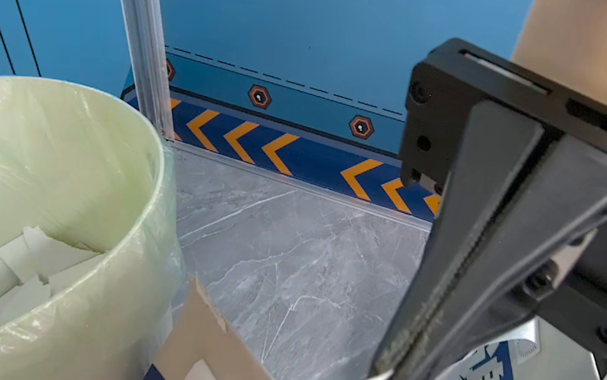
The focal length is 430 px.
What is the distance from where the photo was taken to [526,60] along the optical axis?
5.23 inches

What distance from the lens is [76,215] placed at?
482 millimetres

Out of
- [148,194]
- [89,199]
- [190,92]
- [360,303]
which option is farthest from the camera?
[190,92]

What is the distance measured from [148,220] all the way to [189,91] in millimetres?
608

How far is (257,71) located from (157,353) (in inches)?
21.46

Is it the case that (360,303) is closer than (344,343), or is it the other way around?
(344,343)

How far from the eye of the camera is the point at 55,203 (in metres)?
0.47

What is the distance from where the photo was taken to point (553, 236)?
0.10 metres

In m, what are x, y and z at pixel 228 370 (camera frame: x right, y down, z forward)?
(-0.044, 0.104, 0.274)

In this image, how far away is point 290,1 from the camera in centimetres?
67.3

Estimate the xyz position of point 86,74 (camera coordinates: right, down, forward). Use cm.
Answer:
(-34.6, -17.6, 73.5)

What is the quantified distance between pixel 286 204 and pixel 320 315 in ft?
0.70

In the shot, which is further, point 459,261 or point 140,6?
point 140,6

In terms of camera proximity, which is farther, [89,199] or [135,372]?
[89,199]

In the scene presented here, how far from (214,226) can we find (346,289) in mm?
229

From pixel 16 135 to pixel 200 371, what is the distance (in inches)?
11.31

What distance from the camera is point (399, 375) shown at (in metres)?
0.10

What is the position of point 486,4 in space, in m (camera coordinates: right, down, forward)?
(0.256, -0.242, 0.564)

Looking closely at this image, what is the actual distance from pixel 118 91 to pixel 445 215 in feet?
2.66

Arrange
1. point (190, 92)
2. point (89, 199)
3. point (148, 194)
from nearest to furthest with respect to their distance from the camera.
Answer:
1. point (148, 194)
2. point (89, 199)
3. point (190, 92)

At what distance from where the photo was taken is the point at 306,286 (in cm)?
62.5

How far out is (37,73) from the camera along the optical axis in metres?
0.65

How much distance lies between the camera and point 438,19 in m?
0.60
